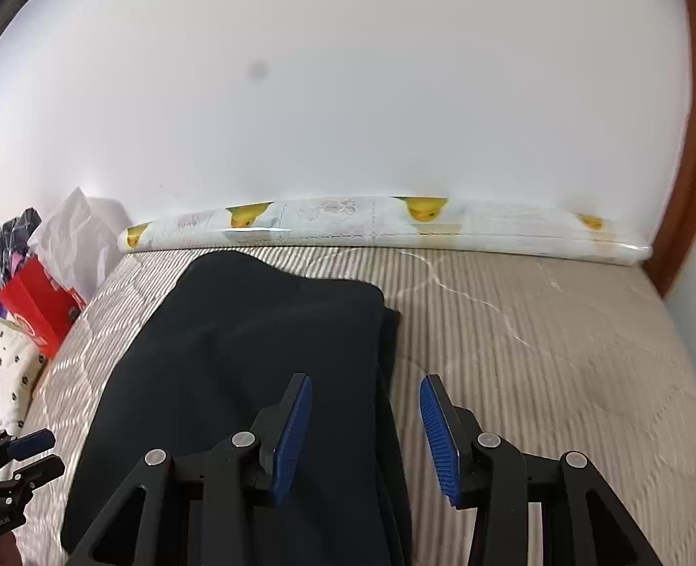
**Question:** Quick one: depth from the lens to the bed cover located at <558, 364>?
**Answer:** 24.9 centimetres

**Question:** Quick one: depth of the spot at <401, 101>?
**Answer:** 31.3 centimetres

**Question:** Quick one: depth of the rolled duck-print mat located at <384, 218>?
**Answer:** 39.0 centimetres

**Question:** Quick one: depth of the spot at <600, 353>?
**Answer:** 24.6 centimetres

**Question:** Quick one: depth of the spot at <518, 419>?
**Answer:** 21.5 centimetres

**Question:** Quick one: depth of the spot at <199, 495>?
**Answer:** 5.9 centimetres

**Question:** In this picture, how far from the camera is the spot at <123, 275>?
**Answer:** 42.8 centimetres

